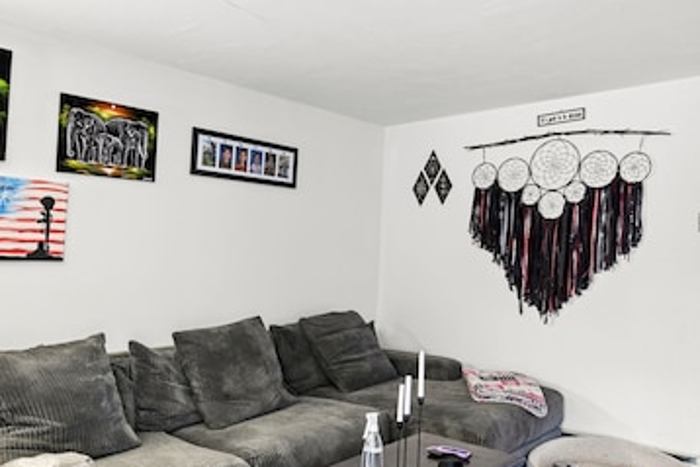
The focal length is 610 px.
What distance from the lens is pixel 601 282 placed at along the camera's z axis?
3.82 metres

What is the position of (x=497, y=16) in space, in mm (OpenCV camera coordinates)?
(637, -925, 2722)

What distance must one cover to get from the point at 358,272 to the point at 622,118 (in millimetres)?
2126

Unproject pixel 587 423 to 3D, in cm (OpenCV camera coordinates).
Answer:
(152, 122, 380)

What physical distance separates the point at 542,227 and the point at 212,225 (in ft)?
7.06

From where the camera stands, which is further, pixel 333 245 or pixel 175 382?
pixel 333 245

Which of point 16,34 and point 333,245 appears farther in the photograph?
point 333,245

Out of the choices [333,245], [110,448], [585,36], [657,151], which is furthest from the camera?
[333,245]

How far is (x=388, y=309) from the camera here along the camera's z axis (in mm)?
4878

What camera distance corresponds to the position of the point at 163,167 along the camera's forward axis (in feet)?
11.6

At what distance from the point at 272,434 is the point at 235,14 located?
1897 millimetres

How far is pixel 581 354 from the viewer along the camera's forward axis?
3.87m

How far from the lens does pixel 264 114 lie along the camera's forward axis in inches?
161

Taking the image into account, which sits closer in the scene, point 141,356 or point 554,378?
point 141,356

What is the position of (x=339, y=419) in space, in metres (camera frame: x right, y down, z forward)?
(-0.06, 0.96, 3.08)

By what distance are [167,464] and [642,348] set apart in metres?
2.83

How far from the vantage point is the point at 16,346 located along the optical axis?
2.90 m

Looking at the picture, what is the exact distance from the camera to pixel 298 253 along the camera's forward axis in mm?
4275

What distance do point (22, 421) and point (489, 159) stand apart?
3.32m

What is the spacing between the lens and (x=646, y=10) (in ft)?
8.63

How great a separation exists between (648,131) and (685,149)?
24 cm

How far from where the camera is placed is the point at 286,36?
3039 millimetres

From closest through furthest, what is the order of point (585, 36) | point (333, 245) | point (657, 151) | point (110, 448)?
point (110, 448)
point (585, 36)
point (657, 151)
point (333, 245)
